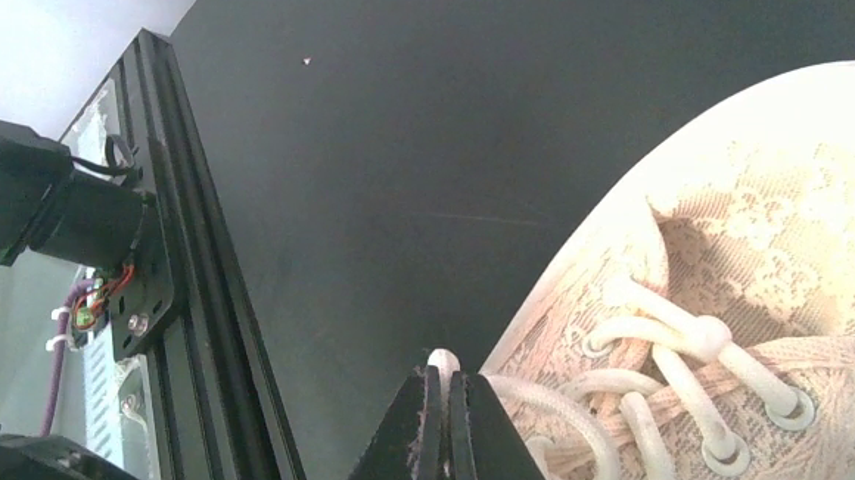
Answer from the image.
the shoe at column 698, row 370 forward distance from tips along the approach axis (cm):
2.7
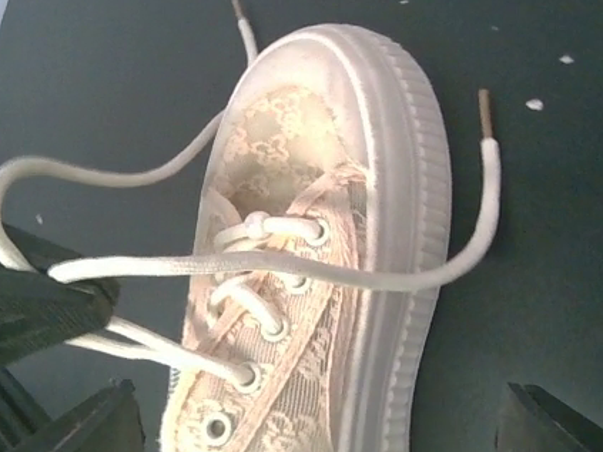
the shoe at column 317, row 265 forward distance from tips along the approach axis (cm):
6.6
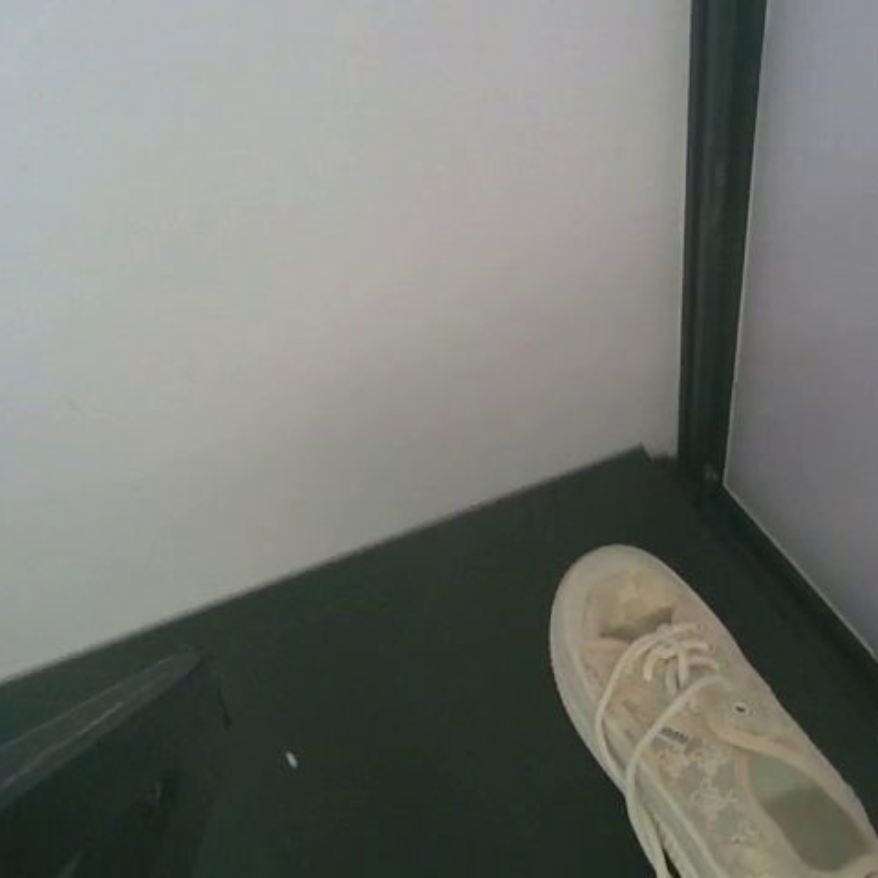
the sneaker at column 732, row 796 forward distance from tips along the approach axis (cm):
14.4
